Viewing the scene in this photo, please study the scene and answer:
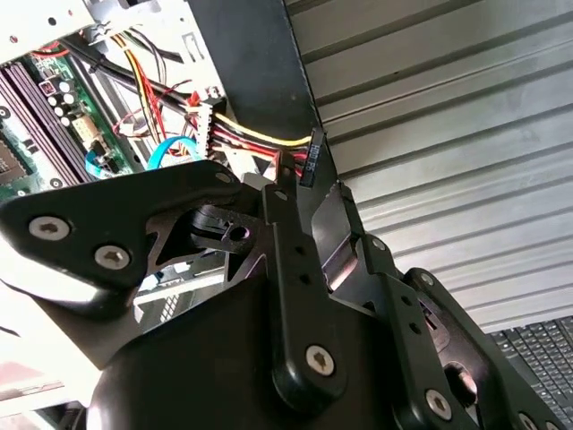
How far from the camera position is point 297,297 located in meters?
0.076

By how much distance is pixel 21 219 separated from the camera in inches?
2.57

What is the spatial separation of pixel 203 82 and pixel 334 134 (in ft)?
0.675

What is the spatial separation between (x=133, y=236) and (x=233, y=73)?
96 millimetres

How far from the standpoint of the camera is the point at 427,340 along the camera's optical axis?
8.5 centimetres

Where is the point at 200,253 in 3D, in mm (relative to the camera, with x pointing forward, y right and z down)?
(108, -26, 12)

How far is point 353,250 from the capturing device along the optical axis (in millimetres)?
123

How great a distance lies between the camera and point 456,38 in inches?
11.64

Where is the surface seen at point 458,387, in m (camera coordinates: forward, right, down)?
(0.098, 0.048, 0.049)

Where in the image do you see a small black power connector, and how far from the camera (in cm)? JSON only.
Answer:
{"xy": [311, 160], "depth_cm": 14.4}

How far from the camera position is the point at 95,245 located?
6.9 cm

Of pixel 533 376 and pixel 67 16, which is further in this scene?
pixel 533 376

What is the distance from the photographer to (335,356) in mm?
68

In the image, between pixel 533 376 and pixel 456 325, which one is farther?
pixel 533 376

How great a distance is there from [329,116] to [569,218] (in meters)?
0.295

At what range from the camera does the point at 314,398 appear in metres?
0.060

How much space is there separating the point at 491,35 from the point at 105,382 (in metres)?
0.359

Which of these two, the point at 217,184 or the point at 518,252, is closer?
the point at 217,184
